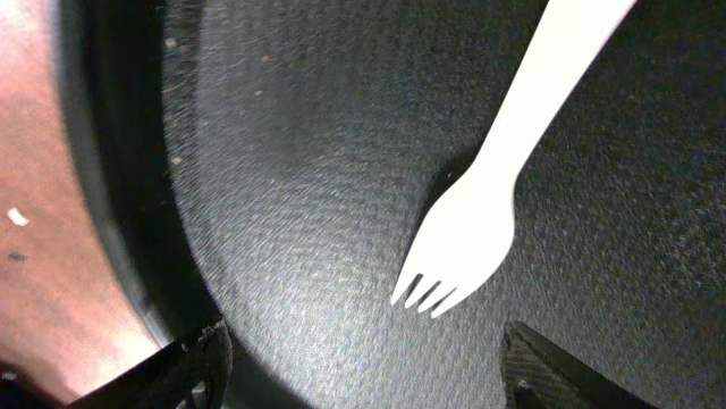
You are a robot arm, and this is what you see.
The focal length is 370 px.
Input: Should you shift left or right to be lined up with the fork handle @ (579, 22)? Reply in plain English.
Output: Right, that's it.
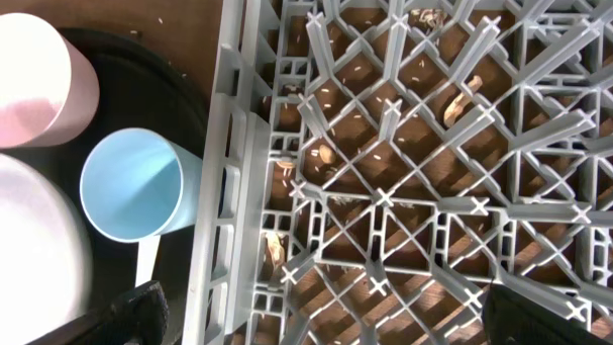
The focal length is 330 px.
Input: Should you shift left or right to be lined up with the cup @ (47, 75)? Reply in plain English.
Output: Left, that's it.
